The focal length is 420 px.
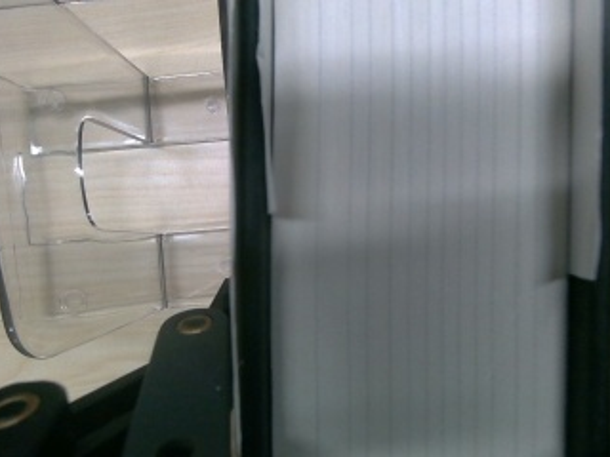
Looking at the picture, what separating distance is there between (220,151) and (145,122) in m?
0.049

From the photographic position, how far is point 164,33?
0.261m

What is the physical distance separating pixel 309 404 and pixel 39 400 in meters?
0.040

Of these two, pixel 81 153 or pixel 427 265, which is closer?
pixel 427 265

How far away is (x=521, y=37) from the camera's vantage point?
57mm

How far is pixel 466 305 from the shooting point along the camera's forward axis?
0.195 feet

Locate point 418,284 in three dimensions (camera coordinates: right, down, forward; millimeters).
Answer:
(17, 8, 60)

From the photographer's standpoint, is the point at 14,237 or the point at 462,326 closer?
the point at 462,326

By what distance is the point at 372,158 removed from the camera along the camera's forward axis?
5.9 centimetres

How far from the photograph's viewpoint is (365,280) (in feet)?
0.198

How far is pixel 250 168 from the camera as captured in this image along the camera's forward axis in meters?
0.061

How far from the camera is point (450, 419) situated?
6.0 cm

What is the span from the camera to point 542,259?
0.191 feet

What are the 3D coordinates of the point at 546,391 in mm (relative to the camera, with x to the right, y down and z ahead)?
(36, 24, 59)

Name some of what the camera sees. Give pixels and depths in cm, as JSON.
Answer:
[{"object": "white-edged book", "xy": [416, 229], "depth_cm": 5.9}]

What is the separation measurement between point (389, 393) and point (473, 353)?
1.4 centimetres

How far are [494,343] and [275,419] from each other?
0.035 m
